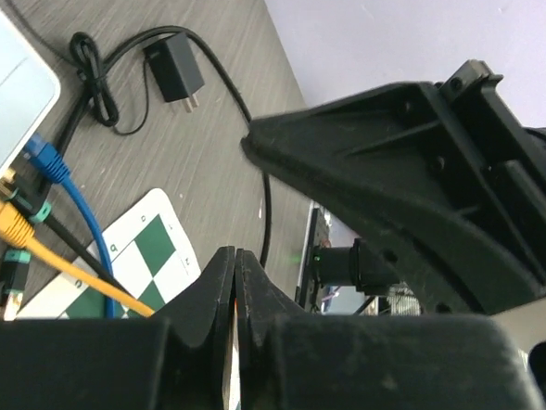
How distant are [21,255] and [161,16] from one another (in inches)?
9.74

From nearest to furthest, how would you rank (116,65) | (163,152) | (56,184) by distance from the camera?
(56,184)
(116,65)
(163,152)

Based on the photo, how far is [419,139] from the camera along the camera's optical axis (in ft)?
0.573

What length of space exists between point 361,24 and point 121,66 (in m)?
0.456

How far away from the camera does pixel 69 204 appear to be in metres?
0.242

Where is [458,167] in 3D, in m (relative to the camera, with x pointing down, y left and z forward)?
(-0.015, -0.075, 0.169)

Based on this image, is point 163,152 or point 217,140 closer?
point 163,152

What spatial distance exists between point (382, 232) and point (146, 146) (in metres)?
0.215

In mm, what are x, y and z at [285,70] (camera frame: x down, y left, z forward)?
(-214, -19, 641)

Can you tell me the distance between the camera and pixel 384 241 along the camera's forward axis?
0.576ft

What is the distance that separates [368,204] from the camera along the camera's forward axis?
16.4 cm

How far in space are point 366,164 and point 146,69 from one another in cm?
23.3

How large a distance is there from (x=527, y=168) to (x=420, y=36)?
55.3 cm

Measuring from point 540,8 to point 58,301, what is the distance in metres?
0.701

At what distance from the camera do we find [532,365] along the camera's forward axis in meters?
0.175

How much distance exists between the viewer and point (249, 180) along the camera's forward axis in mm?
484

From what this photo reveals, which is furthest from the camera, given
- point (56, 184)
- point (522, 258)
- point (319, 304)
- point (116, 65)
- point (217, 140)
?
point (319, 304)

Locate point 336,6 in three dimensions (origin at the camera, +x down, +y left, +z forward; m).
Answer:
(-0.300, -0.094, 0.613)

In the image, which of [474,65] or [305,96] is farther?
[305,96]

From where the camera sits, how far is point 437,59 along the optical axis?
26.36 inches

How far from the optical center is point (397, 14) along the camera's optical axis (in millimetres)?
615

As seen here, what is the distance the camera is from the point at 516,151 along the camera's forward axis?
16.7 cm

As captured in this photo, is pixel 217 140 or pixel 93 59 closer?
pixel 93 59
